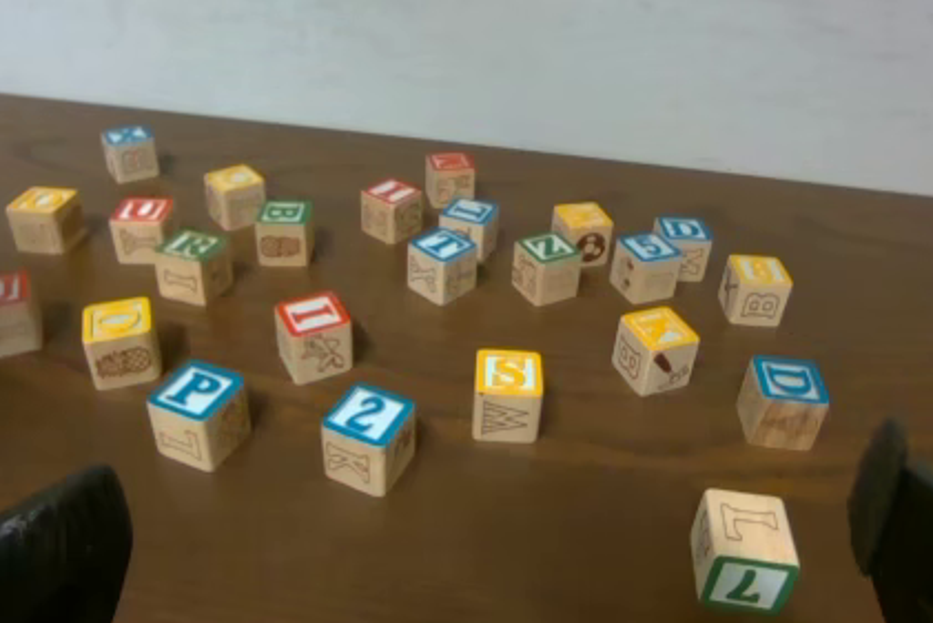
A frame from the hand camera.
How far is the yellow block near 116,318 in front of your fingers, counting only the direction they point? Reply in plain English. Close to 8.9 inches.
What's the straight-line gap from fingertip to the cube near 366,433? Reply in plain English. About 7.9 inches from the cube near 366,433.
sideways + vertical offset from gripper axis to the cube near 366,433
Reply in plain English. Go 1.9 inches to the left and 4.3 inches down.
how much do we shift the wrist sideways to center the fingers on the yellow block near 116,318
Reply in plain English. Maybe 7.0 inches to the left.
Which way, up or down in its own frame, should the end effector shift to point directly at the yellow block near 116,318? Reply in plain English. It's down in the gripper's frame.
